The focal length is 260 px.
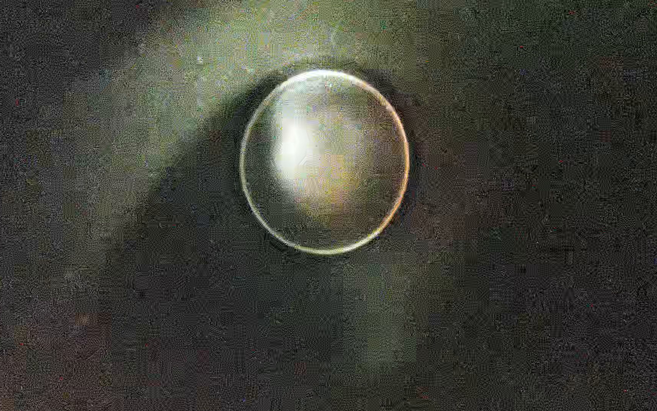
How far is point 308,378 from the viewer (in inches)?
2.92

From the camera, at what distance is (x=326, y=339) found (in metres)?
0.094

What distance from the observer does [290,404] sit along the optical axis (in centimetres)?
11.0

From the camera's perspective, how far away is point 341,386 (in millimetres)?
82

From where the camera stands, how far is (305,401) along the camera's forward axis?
0.066m
